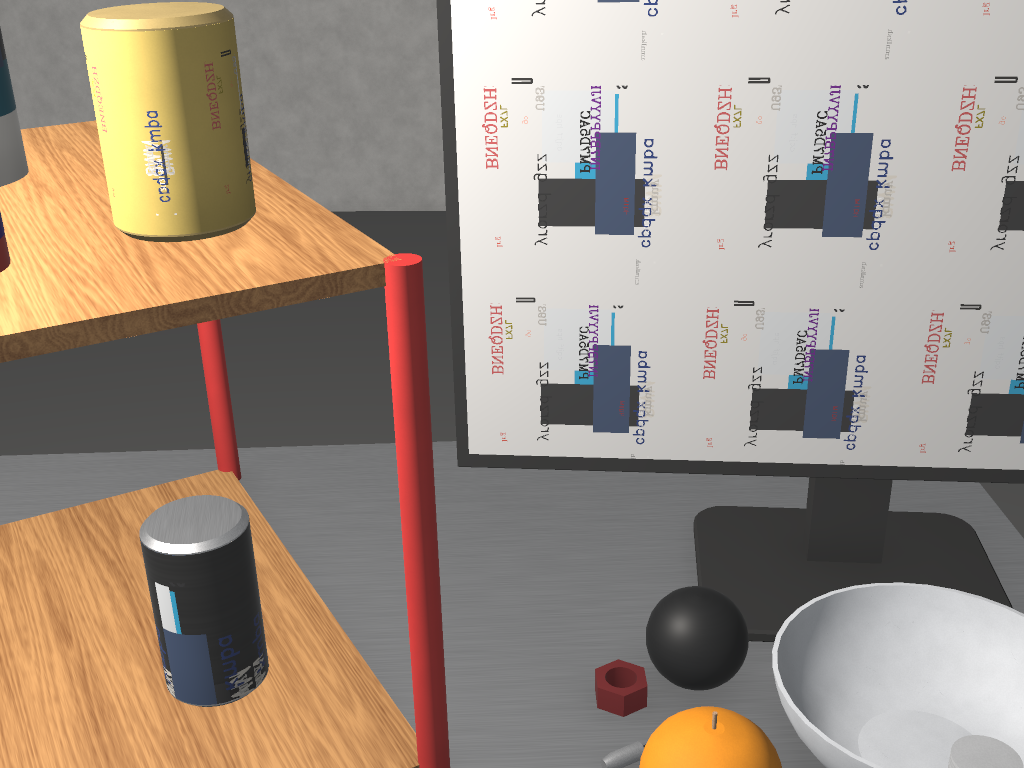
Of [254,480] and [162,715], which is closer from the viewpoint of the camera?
[162,715]

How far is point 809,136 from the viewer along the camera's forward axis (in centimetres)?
73.9

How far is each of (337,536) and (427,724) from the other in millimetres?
297

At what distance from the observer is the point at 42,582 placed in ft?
2.867

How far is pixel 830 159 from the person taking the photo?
744 millimetres

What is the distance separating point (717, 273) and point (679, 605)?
0.727ft

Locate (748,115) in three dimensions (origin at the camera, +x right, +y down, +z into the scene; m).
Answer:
(0.150, -0.170, 0.738)

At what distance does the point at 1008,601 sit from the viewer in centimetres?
83.1

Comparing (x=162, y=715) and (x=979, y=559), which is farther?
(x=979, y=559)

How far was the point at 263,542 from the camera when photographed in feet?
3.012

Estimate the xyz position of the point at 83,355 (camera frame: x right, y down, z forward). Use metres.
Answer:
(-1.068, -0.071, 2.904)

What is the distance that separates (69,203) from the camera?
0.667 metres

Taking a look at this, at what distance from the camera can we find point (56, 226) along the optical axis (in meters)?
0.627

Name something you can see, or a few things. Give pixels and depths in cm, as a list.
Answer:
- nut (621, 688): 74.3 cm
- plug (623, 756): 69.8 cm

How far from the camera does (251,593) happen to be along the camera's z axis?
730 millimetres

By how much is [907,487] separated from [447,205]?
19.14 inches

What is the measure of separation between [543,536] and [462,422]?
0.144 m

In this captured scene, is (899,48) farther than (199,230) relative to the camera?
Yes
